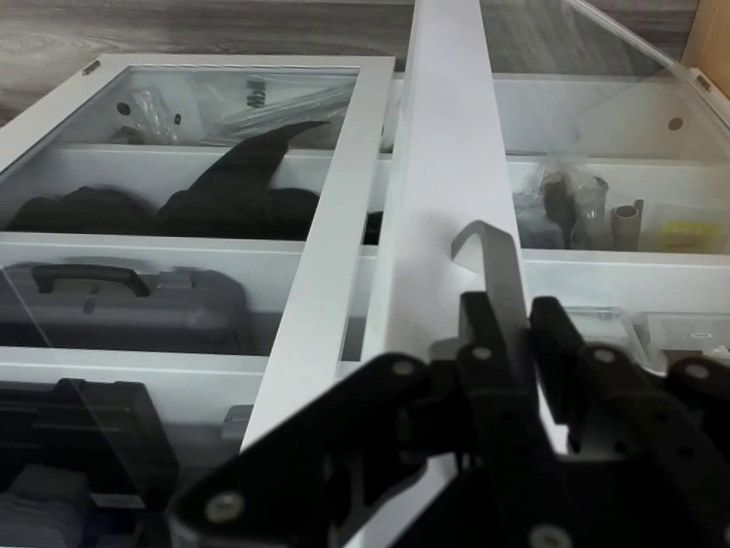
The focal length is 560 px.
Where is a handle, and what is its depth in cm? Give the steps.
Pixel: (48, 272)
Endpoints: (33, 277), (143, 281)
Size in pixels = √((143 - 33)² + (281 - 277)²) = 110 px
Real size ≈ 14.2 cm
Depth = focal length · real size / size in pixels = 560 · 14.2 / 110 = 72.3 cm
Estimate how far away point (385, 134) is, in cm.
90.4
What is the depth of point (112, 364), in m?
0.583
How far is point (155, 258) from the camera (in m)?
0.734
